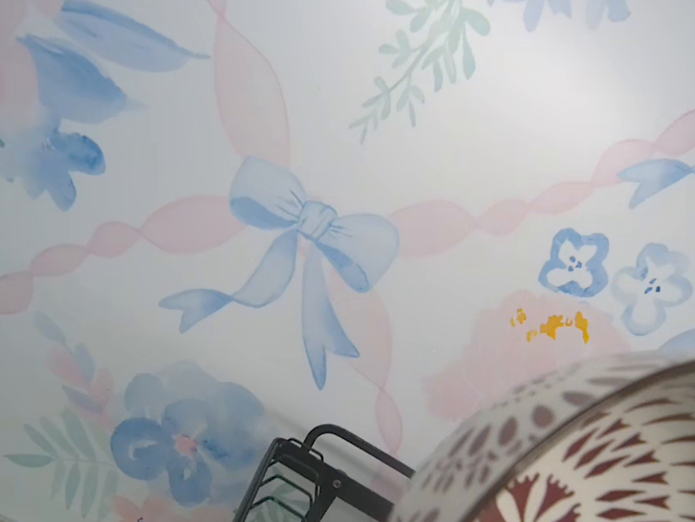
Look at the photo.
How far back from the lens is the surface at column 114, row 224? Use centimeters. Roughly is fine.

The range from the camera to the surface at column 114, row 224 is 42 cm.

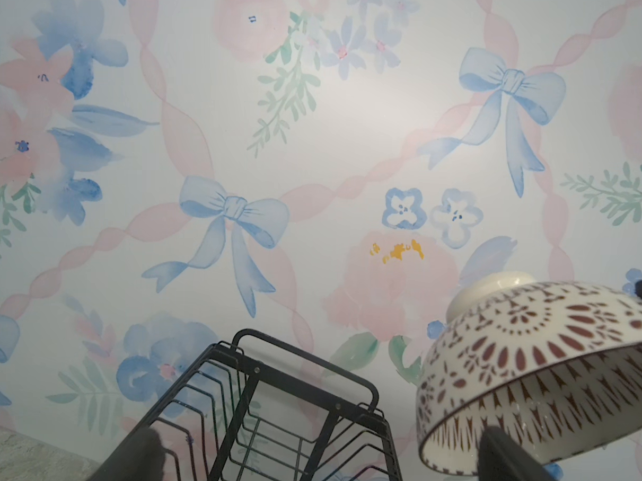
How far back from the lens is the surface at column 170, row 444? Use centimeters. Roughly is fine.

The range from the camera to the surface at column 170, row 444 is 50 cm.

